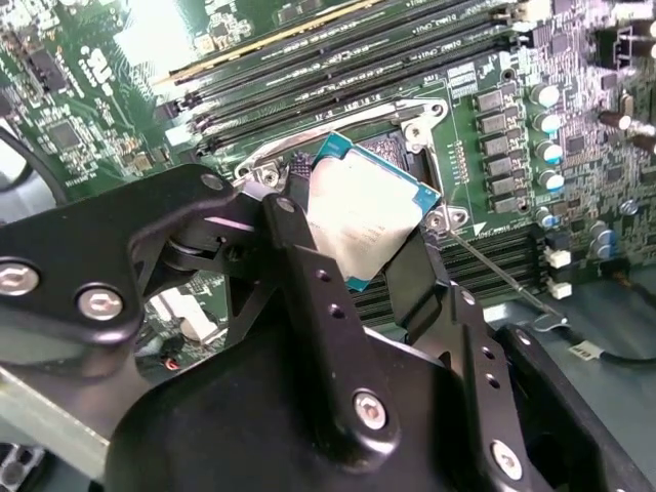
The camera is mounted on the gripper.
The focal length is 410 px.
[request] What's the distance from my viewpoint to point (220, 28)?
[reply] around 167 millimetres
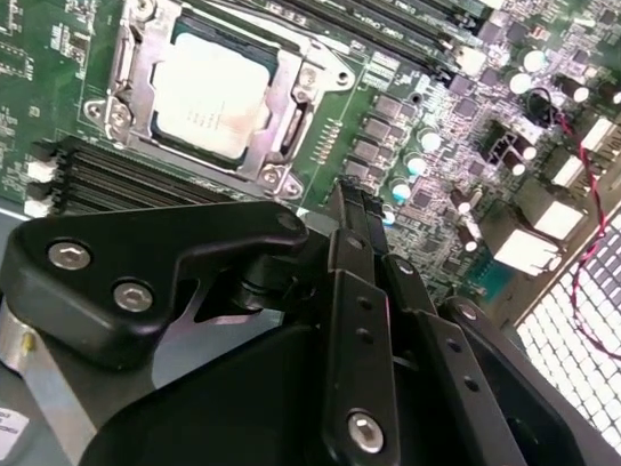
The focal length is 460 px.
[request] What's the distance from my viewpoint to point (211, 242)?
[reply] around 92 millimetres
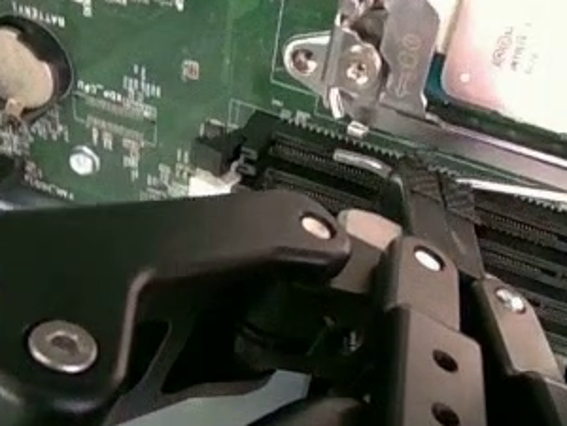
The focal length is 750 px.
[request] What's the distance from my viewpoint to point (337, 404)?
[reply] around 86 millimetres
